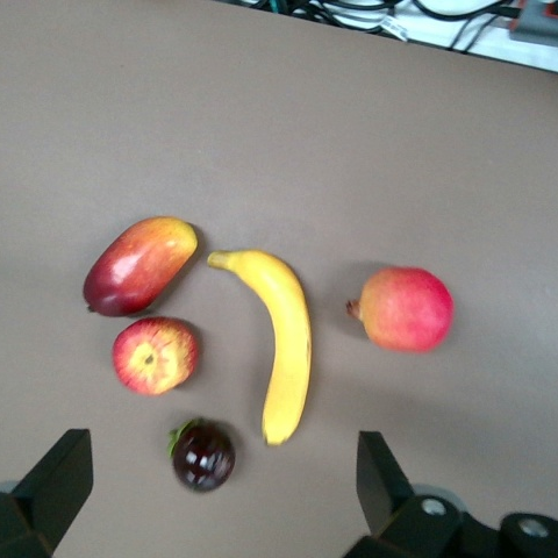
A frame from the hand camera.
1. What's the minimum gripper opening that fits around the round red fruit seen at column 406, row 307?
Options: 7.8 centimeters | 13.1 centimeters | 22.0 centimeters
7.8 centimeters
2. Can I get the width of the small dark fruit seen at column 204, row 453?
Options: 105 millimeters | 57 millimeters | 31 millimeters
57 millimeters
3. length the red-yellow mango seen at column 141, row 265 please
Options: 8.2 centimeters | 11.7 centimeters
11.7 centimeters
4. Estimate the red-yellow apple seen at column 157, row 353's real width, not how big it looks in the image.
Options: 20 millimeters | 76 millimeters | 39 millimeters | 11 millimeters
76 millimeters
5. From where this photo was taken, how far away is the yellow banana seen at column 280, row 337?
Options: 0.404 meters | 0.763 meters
0.404 meters
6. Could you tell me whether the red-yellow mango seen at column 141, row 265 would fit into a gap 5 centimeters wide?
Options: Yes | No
No
